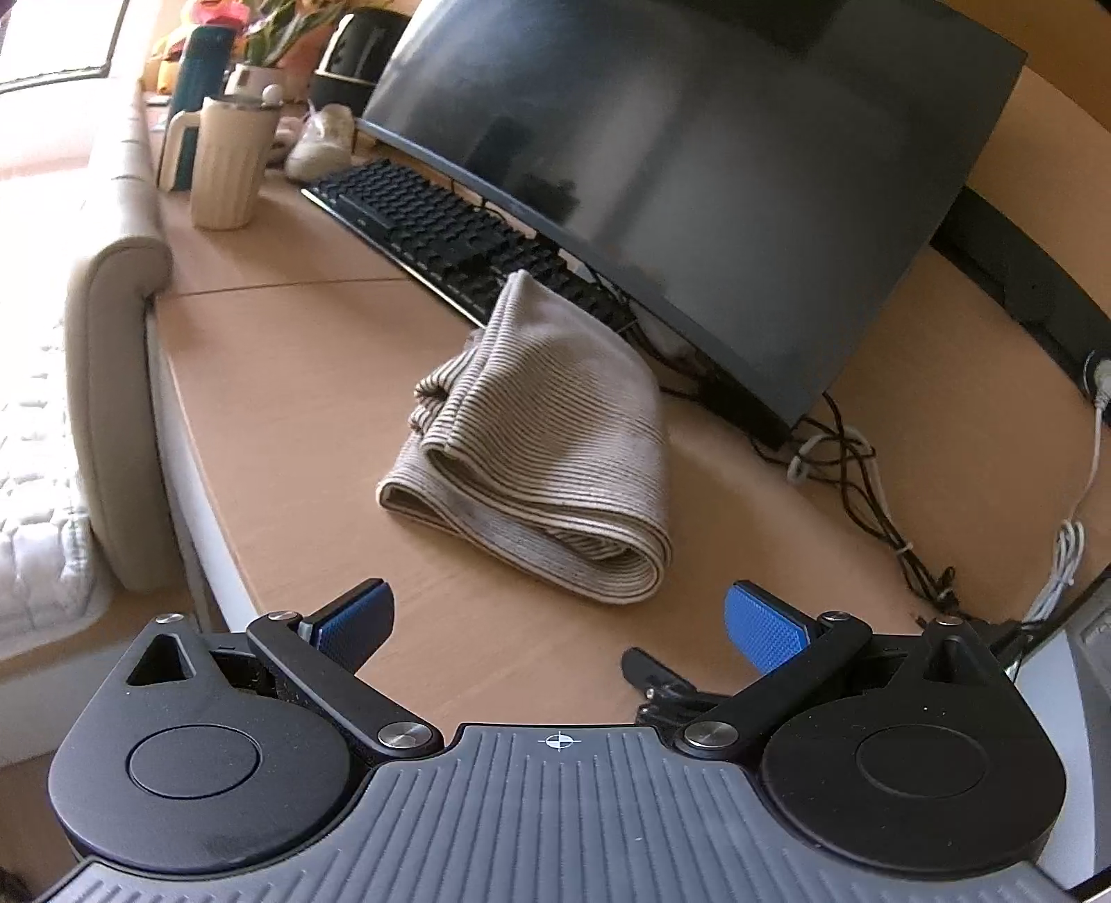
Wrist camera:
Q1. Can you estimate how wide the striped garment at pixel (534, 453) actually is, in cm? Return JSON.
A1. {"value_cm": 14.8}

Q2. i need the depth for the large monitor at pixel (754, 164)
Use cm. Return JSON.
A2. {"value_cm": 34.6}

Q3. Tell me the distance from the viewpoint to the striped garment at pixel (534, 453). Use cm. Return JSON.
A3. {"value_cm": 28.5}

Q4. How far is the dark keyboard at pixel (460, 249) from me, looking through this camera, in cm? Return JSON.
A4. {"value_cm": 49.3}

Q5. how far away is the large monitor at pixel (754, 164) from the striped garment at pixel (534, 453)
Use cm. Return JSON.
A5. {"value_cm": 29.3}

